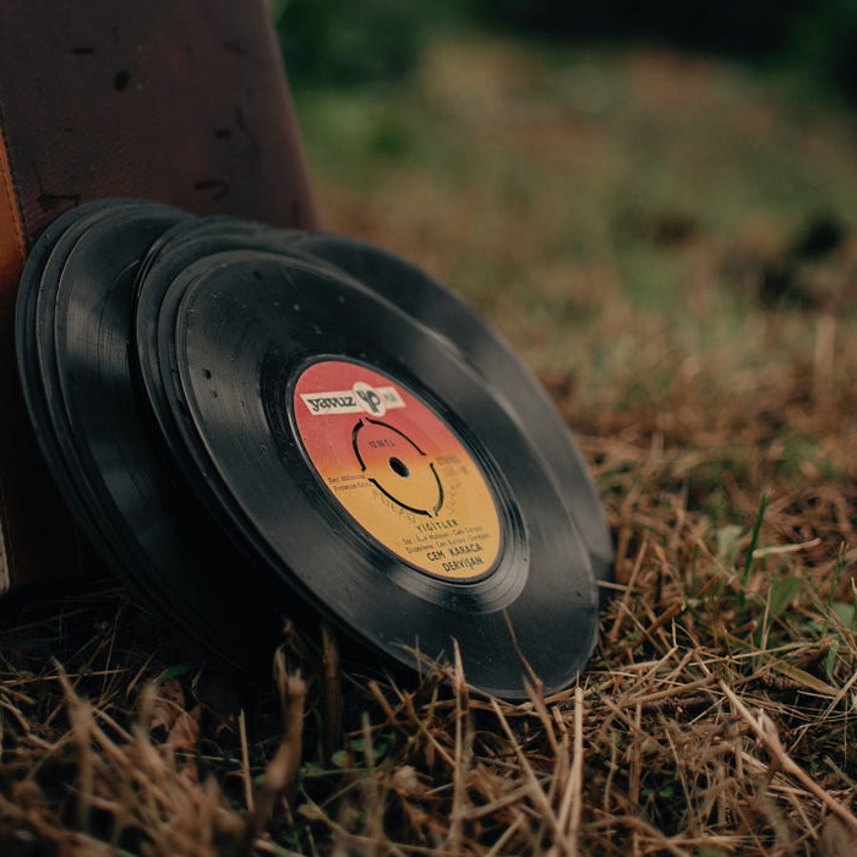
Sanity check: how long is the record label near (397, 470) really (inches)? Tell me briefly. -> The physical length of the record label near (397, 470) comes to roughly 3.1 inches.
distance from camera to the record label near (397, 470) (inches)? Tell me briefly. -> The record label near (397, 470) is at a depth of 16.7 inches.
